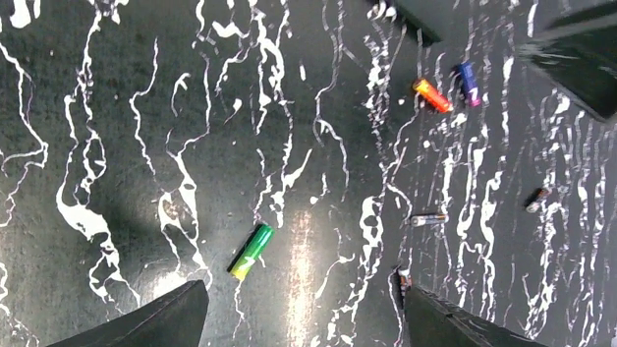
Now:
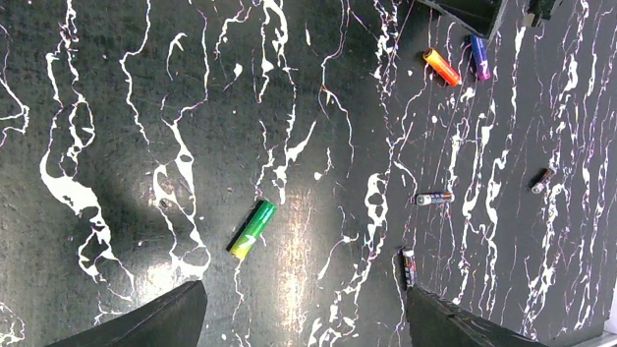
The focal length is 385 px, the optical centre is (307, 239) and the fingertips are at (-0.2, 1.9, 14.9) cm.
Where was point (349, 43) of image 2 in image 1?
[342, 76]
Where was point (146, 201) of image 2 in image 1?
[152, 226]
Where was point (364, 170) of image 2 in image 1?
[359, 194]
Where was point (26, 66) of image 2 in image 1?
[46, 108]
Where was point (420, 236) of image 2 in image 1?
[416, 256]
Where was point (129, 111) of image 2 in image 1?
[137, 145]
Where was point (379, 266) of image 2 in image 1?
[376, 285]
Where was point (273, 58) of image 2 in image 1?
[270, 93]
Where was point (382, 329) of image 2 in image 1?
out of view
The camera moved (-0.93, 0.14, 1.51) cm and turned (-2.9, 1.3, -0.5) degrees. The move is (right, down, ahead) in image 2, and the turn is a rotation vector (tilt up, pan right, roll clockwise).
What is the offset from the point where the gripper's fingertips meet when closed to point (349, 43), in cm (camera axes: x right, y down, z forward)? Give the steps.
Same point in image 1: (342, 76)
Lens distortion: small
Without the rotation = (342, 76) rotated by (2.9, -1.3, 0.5) degrees = (335, 53)
Disparity in x = 335 - 349 = -14 px
Pixels from centre = 335 - 307 = 28 px
Depth = (focal length * move right - pixels from centre * move ahead) / disparity = (385 * (-0.93) - 28 * 1.51) / (-14) = (-358.05 - 42.28) / (-14) = -400.33 / (-14) = 28.6 cm
Right of the camera ~ 3.2 cm
Down from the camera ~ -14.8 cm
Offset = (right, down, depth) - fingertips = (3.2, -14.8, 28.6) - (-0.2, 1.9, 14.9) = (3.4, -16.7, 13.7) cm
Is that point where the fingertips would close? no
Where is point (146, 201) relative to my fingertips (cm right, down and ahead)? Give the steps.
Same point in image 1: (152, 226)
Lens distortion: small
Without the rotation = (152, 226) rotated by (2.9, -1.3, 0.5) degrees = (141, 205)
Disparity in x = 141 - 146 = -5 px, too small to triangulate
Estimated depth ~ 22.3 cm
Right of the camera = (x - centre x) * depth / focal length = (146 - 307) * 22.3 / 385 = -9.3 cm
Down from the camera = (y - centre y) * depth / focal length = (201 - 239) * 22.3 / 385 = -2.2 cm
Offset = (right, down, depth) - fingertips = (-9.3, -2.2, 22.3) - (-0.2, 1.9, 14.9) = (-9.1, -4.1, 7.4) cm
Is that point where the fingertips would close? no
